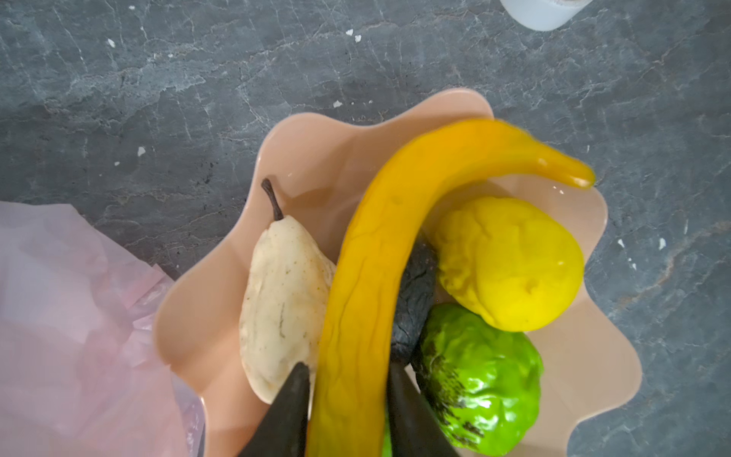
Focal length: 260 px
The image puts pixel column 195, row 147 at a depth of 7.0 inches.
The actual distance between pixel column 280, row 141 and pixel column 509, row 349 is close to 5.8 inches.
Pixel column 629, row 302 appears at a camera distance of 9.2 inches.
